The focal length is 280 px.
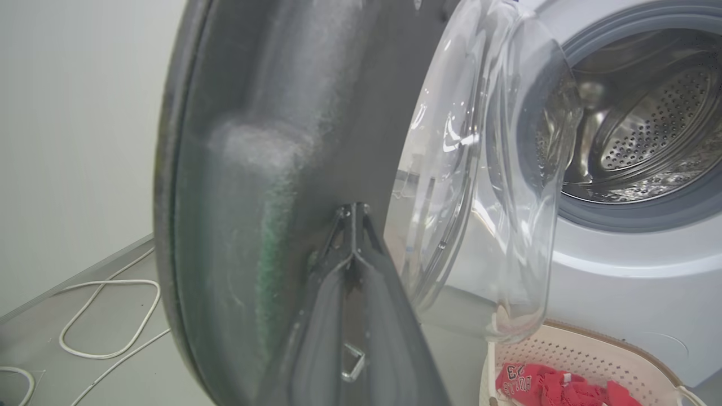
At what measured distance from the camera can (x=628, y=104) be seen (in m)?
0.625

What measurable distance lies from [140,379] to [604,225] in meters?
0.950

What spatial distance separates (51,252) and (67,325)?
0.186 meters

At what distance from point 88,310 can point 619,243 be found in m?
1.201

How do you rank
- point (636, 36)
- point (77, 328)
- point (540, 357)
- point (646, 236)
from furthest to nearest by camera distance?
point (77, 328)
point (540, 357)
point (646, 236)
point (636, 36)

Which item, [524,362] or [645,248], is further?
[524,362]

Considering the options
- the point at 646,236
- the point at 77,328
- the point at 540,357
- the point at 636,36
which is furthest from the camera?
the point at 77,328

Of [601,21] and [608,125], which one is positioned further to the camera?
[608,125]

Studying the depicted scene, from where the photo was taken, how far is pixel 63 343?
598 millimetres

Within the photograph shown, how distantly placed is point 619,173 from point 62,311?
1494 millimetres

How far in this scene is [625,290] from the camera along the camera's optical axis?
1.579 ft

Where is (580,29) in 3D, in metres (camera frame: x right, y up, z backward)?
(0.312, 0.234, -0.376)

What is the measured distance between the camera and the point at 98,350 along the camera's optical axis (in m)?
0.594

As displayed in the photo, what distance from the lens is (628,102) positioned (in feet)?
2.050

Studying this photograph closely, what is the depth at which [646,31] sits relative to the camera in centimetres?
34.0

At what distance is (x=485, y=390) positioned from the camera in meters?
0.410

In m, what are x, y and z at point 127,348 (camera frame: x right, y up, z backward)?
(-0.527, -0.351, -0.603)

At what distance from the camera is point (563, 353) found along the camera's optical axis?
1.684 ft

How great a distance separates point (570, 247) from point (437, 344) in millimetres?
344

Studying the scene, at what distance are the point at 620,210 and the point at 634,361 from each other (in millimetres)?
269

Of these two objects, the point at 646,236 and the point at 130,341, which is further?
the point at 130,341

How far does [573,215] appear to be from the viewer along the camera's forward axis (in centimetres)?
48.5

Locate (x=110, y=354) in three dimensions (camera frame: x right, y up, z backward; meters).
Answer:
(-0.556, -0.360, -0.585)
